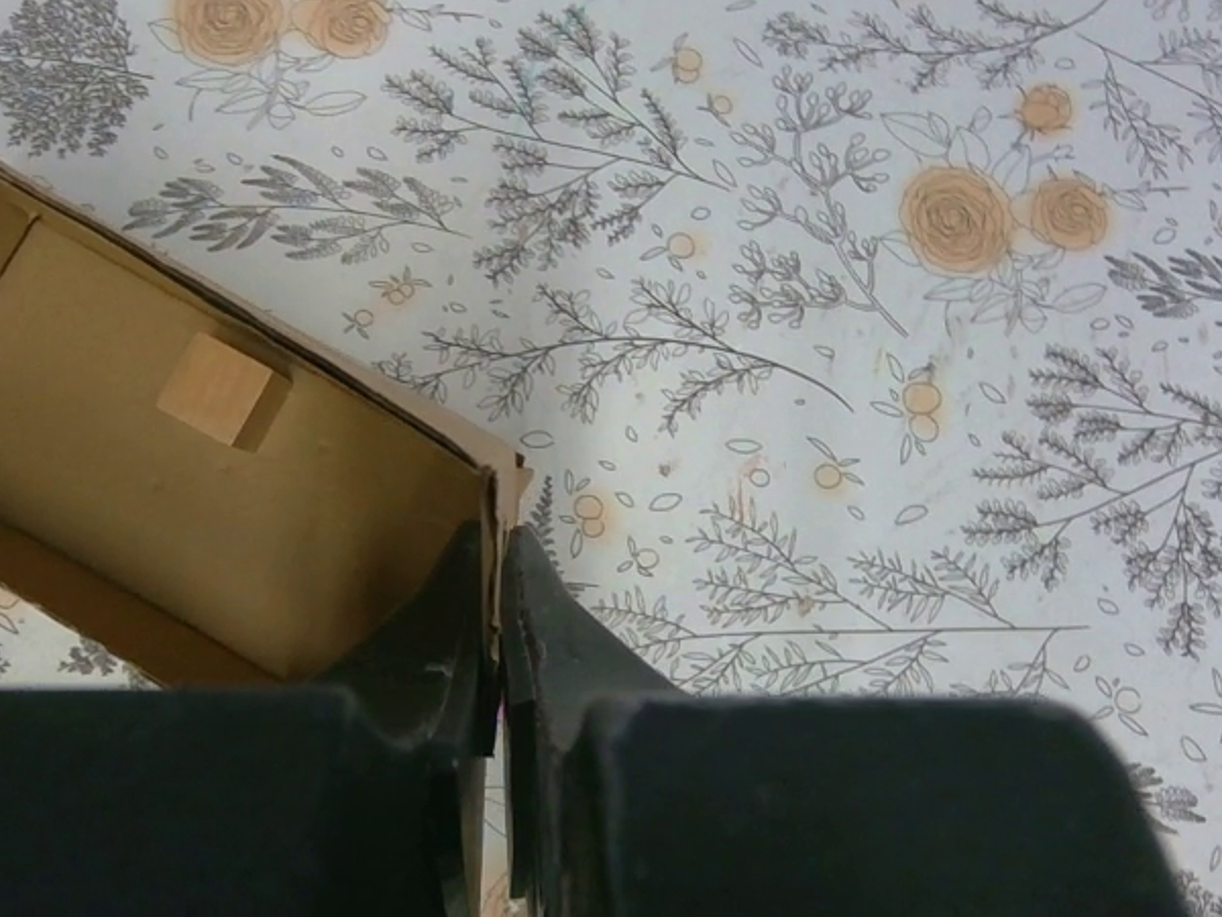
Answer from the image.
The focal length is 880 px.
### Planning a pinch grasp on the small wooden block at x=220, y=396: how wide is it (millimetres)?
Best guess: 29 millimetres.

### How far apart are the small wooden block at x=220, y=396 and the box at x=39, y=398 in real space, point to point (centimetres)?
About 6.3 centimetres, straight-line.

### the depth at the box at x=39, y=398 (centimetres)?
Roughly 26.4 centimetres from the viewpoint.

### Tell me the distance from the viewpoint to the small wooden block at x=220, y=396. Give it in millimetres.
Looks like 247 millimetres.

